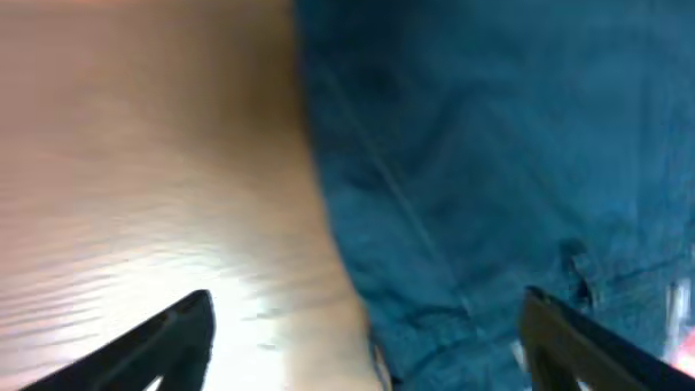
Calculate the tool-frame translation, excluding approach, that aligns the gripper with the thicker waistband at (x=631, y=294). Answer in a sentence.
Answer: The in-plane displacement from the gripper axis to the thicker waistband at (x=631, y=294) amounts to 17.5 centimetres to the right and 9.6 centimetres down.
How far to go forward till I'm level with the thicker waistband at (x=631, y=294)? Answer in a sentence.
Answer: Projected onto the approach axis, the distance from the fingertips to the thicker waistband at (x=631, y=294) comes to 12.0 centimetres.
